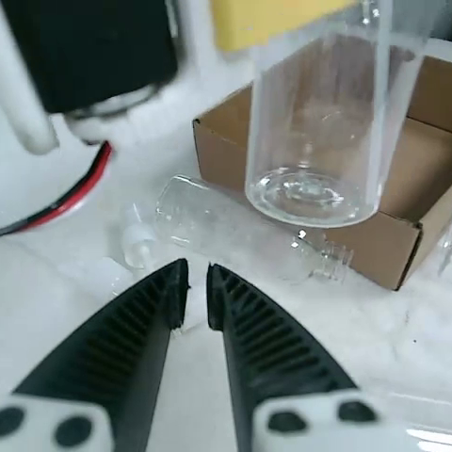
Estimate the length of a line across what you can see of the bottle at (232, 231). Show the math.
Real size: about 14.2 cm
Edge pixels: (158, 200), (343, 279)
Apparent size = sqrt((343 - 158)^2 + (279 - 200)^2) = 201 px
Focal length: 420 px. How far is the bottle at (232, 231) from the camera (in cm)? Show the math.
Distance = focal length * real size / apparent size = 420 * 14.2 / 201 = 29.7 cm
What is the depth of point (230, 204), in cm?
30.9
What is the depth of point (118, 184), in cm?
33.3
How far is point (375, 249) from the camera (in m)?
0.232
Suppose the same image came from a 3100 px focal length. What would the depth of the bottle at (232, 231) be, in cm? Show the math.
Distance = focal length * real size / apparent size = 3100 * 14.2 / 201 = 219.0 cm
